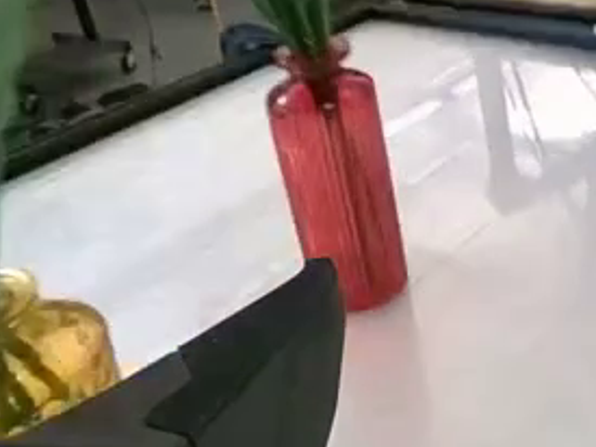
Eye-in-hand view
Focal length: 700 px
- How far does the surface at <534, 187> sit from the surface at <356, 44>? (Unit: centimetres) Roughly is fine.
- 35cm.
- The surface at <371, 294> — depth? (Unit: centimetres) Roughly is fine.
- 36cm.
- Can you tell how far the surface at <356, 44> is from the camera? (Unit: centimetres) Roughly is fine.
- 72cm.
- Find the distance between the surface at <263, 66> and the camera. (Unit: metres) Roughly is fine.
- 0.71m.
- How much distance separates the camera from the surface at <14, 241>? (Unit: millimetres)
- 510mm.
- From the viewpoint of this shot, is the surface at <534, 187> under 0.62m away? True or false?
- True.
